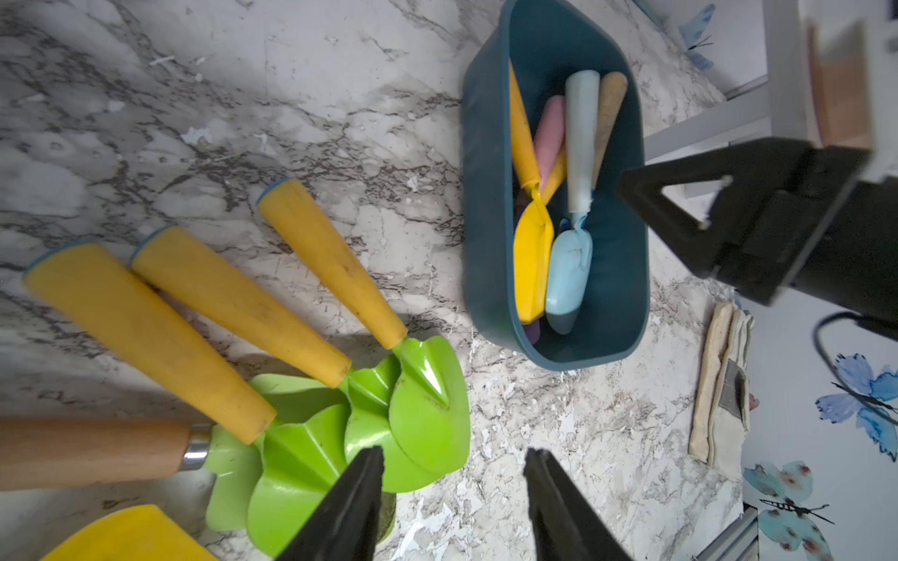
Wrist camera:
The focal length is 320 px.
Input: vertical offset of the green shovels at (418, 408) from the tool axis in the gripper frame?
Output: Go 0.059 meters down.
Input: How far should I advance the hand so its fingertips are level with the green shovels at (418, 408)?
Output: About 0.075 meters.
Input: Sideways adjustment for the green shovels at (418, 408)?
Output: Close to 0.020 meters to the left.
